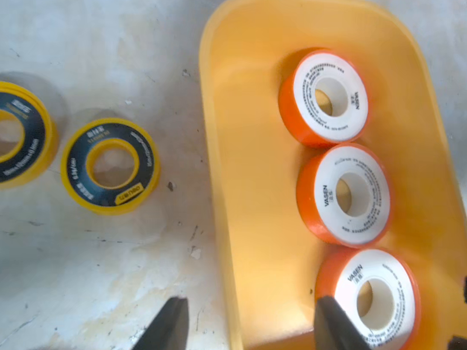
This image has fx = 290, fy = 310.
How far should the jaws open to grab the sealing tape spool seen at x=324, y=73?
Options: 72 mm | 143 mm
72 mm
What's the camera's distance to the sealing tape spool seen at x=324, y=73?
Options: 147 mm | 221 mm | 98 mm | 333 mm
221 mm
